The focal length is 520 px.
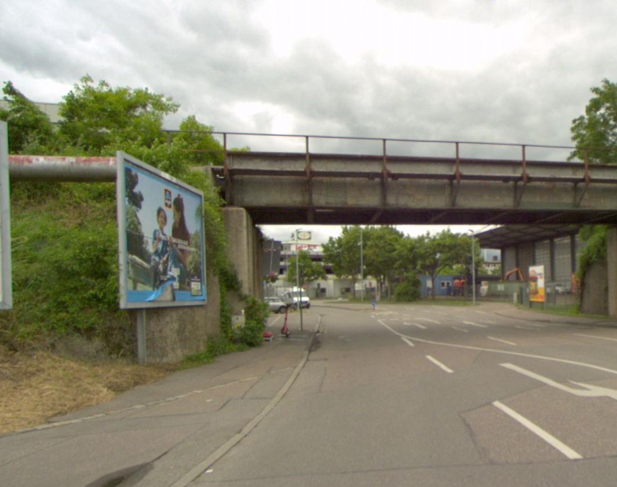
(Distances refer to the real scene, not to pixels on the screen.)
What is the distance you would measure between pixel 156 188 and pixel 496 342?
38.2ft

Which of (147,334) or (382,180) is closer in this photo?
(147,334)

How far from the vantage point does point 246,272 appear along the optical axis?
16936 millimetres

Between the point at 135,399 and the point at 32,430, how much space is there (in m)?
1.81

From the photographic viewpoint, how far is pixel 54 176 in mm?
13702

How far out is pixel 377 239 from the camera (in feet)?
241

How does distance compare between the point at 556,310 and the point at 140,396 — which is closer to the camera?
the point at 140,396

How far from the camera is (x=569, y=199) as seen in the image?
17.8 m

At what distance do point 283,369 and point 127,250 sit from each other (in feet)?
14.2

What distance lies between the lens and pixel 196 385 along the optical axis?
1068cm

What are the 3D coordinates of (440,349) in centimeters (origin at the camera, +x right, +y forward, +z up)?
(417, 1556, -332)

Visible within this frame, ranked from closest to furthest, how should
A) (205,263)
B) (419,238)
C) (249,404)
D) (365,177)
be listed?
1. (249,404)
2. (205,263)
3. (365,177)
4. (419,238)

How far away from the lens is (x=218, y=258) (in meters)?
14.3

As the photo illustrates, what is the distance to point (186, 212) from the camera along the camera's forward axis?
1341 centimetres

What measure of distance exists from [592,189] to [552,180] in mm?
1560

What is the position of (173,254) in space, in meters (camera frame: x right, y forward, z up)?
(-2.70, 12.57, -0.30)

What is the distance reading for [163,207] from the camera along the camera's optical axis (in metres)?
12.2

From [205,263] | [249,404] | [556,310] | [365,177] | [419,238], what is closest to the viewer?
[249,404]

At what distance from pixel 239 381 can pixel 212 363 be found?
2484mm

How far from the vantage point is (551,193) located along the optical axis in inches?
704

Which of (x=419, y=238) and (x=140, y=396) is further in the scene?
(x=419, y=238)

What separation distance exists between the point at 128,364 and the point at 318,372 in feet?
12.6

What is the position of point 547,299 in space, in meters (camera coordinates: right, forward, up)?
(16.31, 32.34, -3.68)
